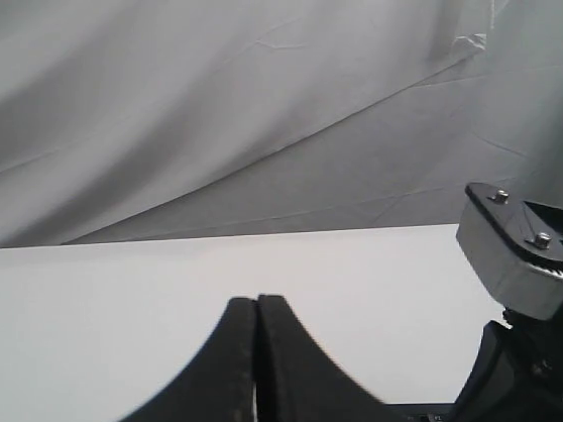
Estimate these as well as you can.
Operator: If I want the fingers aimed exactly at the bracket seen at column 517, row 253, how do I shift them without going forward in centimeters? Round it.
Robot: Correction is 7 centimeters right and 2 centimeters up.
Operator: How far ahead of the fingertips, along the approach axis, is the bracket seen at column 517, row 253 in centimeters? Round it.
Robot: Around 2 centimeters to go.
